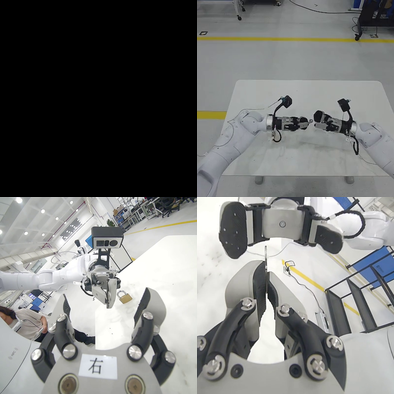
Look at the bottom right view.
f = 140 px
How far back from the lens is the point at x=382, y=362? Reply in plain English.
Roughly 0.367 meters from the viewpoint.

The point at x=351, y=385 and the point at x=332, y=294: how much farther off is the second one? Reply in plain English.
Something like 1.906 meters.

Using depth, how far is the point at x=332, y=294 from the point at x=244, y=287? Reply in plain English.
Around 2.280 meters, point to point.

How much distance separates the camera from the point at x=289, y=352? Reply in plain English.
Close to 0.095 meters.

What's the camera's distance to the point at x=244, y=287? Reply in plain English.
Roughly 0.090 meters from the viewpoint.

